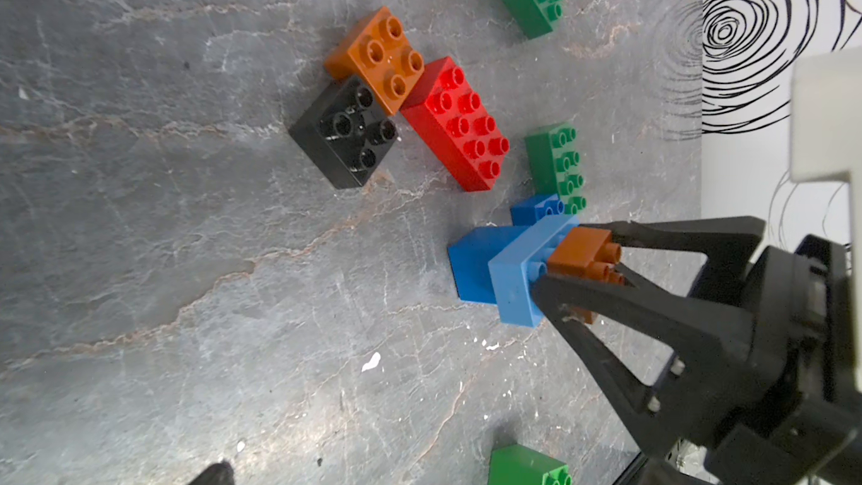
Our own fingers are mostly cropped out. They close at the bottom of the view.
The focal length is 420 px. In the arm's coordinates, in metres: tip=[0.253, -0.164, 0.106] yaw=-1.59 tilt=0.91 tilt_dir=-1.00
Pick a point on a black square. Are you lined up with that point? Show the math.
Black square: pixel (343, 131)
Going straight down, the gripper lands at: (247, 378)
Offset right in the picture ≈ 0.029 m
Offset up in the picture ≈ 0.090 m
Picture right, in the arm's axes = (cos(yaw), sin(yaw)) = (cos(-1.59), sin(-1.59)) = (-0.019, -1.000)
Picture up, in the arm's axes = (-sin(yaw), cos(yaw)) = (1.000, -0.019)
Move = offset right × picture right + offset up × picture up = 0.029 × (-0.019, -1.000) + 0.090 × (1.000, -0.019) = (0.089, -0.031) m
Goal = tip + move = (0.253, -0.164) + (0.089, -0.031) = (0.342, -0.195) m
Length of the move = √(0.089² + (-0.031)²) = 0.094 m
Lined up (within 0.02 m)? 0.094 ≥ 0.02, so no
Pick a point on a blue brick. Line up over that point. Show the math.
Blue brick: pixel (515, 268)
Going straight down, the gripper lands at: (247, 378)
Offset right in the picture ≈ 0.100 m
Offset up in the picture ≈ 0.036 m
Picture right, in the arm's axes = (cos(yaw), sin(yaw)) = (cos(-1.59), sin(-1.59)) = (-0.019, -1.000)
Picture up, in the arm's axes = (-sin(yaw), cos(yaw)) = (1.000, -0.019)
Move = offset right × picture right + offset up × picture up = 0.100 × (-0.019, -1.000) + 0.036 × (1.000, -0.019) = (0.034, -0.101) m
Goal = tip + move = (0.253, -0.164) + (0.034, -0.101) = (0.287, -0.265) m
Length of the move = √(0.034² + (-0.101)²) = 0.107 m
Lined up already (within 0.02 m)? 0.107 ≥ 0.02, so no
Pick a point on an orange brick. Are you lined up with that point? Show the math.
Orange brick: pixel (372, 52)
Going straight down, the gripper lands at: (247, 378)
Offset right in the picture ≈ 0.045 m
Offset up in the picture ≈ 0.123 m
Picture right, in the arm's axes = (cos(yaw), sin(yaw)) = (cos(-1.59), sin(-1.59)) = (-0.019, -1.000)
Picture up, in the arm's axes = (-sin(yaw), cos(yaw)) = (1.000, -0.019)
Move = offset right × picture right + offset up × picture up = 0.045 × (-0.019, -1.000) + 0.123 × (1.000, -0.019) = (0.122, -0.047) m
Goal = tip + move = (0.253, -0.164) + (0.122, -0.047) = (0.375, -0.211) m
Length of the move = √(0.122² + (-0.047)²) = 0.131 m
Lined up (within 0.02 m)? 0.131 ≥ 0.02, so no
